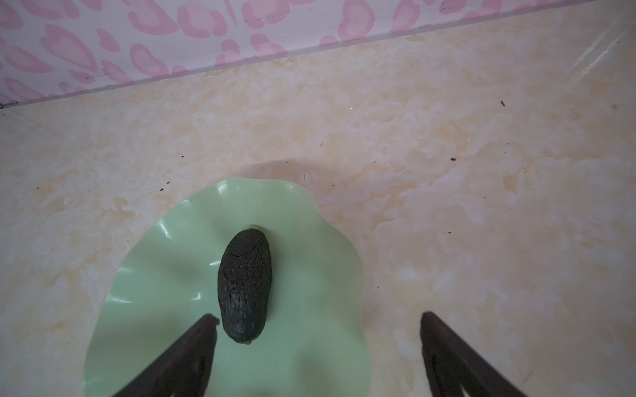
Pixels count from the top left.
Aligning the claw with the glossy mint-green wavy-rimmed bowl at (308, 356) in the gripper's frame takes 1 centimetre left and 12 centimetres down.
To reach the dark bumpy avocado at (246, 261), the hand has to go left.
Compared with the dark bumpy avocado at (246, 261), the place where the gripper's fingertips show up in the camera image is lower.
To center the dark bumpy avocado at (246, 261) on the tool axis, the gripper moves 6 centimetres left and 5 centimetres down.
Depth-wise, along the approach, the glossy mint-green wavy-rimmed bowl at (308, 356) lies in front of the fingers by 5 centimetres.
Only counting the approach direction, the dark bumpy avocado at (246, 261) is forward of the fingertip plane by 9 centimetres.
